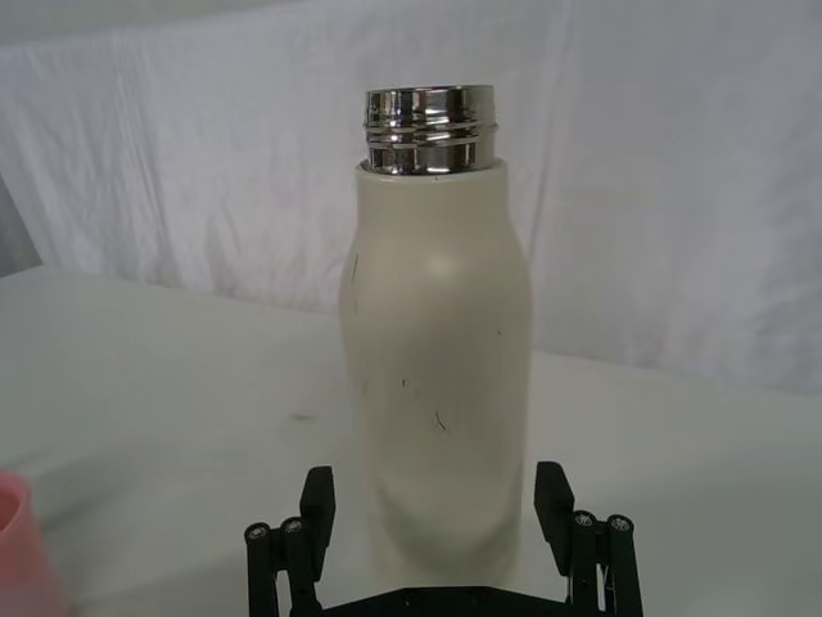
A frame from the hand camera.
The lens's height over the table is 9.1 inches.
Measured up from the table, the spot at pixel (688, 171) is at 6.1 inches.
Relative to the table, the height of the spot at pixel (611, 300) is 1.4 inches.
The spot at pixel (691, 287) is 2.2 inches above the table.
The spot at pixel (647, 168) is 6.2 inches above the table.
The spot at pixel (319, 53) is 10.2 inches above the table.
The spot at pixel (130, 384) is 0.0 inches above the table.
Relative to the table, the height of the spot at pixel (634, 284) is 2.1 inches.
